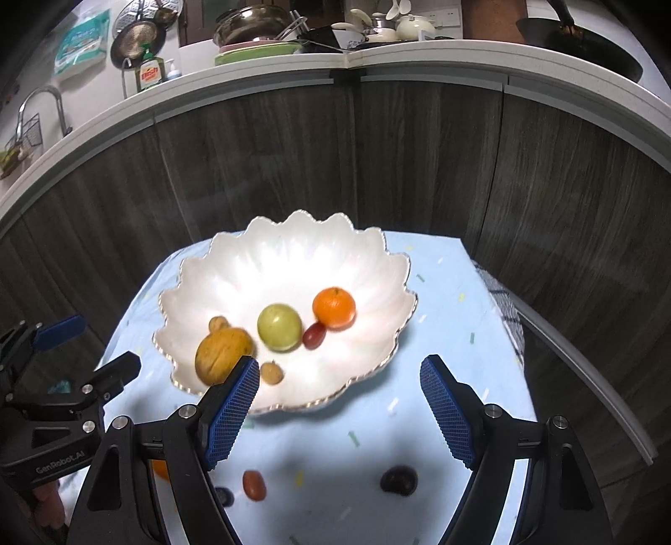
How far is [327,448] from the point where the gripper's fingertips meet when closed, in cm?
12.2

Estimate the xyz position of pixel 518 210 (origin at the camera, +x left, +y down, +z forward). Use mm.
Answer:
(-260, -114, 295)

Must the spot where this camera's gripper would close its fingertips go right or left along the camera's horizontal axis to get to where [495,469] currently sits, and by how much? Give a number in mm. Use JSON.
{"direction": "right", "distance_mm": 40}

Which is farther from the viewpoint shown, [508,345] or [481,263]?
[481,263]

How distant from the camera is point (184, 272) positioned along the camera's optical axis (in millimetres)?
286

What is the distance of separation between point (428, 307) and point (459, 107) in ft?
1.024

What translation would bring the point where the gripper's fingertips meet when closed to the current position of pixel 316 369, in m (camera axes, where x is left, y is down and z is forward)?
(0.023, 0.043, 0.120)

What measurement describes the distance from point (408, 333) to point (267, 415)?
17.2cm

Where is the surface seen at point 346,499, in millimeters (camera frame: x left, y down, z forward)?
(-6, 171, 159)

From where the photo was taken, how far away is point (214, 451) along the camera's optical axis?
0.062 meters

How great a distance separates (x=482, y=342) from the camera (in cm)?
25.4

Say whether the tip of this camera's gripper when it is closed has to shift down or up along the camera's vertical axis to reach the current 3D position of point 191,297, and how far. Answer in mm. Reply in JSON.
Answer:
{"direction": "up", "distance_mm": 27}

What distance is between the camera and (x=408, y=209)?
1.705 ft

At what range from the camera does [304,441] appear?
20.1 cm

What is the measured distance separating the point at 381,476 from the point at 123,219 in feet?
2.000

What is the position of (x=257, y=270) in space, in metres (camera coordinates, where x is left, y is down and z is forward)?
(0.114, -0.026, 0.350)

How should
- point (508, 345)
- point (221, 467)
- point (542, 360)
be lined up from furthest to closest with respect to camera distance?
point (542, 360)
point (508, 345)
point (221, 467)

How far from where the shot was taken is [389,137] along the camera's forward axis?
46.3 cm

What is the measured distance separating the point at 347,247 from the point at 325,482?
0.891 ft

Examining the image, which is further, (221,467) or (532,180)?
(532,180)

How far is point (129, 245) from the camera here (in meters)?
0.424

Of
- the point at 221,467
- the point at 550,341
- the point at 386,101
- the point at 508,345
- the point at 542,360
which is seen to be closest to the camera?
the point at 221,467

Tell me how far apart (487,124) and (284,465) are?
477 millimetres

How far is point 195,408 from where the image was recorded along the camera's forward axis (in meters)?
0.071

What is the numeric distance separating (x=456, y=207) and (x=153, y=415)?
54.0cm

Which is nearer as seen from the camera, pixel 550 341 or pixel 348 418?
pixel 348 418

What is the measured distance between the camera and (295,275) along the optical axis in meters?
0.352
